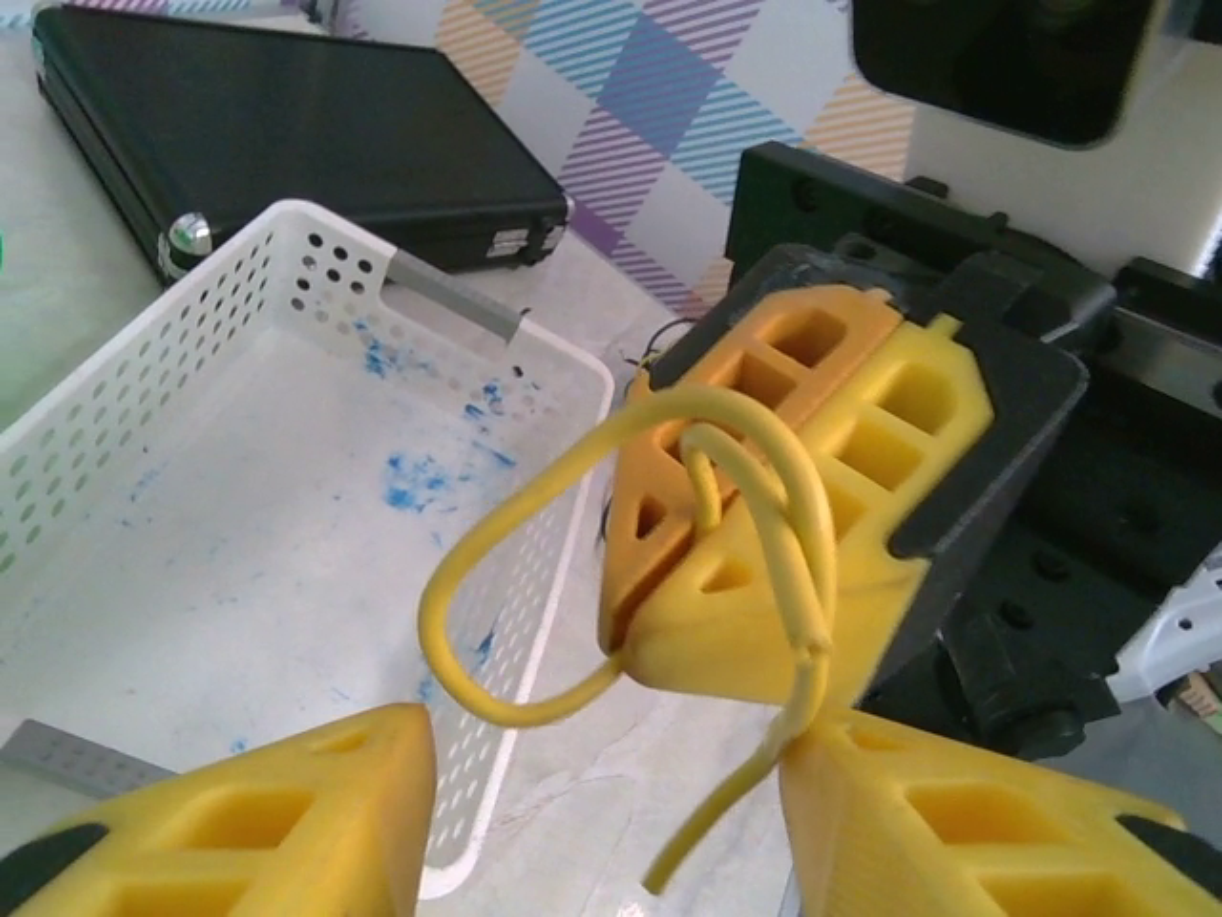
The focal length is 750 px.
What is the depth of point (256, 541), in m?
0.368
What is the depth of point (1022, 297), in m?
0.111
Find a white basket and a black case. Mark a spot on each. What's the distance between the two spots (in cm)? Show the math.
White basket: at (235, 497), depth ≈ 37.6 cm
Black case: at (205, 123), depth ≈ 43.8 cm
Gap across the image ≈ 22.3 cm
Depth gap = 43.8 - 37.6 = 6.2 cm
Straight-line distance = sqrt(gap across the image^2 + depth gap^2) = sqrt(22.3^2 + 6.2^2) = 23.1 cm
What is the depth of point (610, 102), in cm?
68.8
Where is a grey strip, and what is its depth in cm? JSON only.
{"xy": [90, 768], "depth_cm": 21.9}
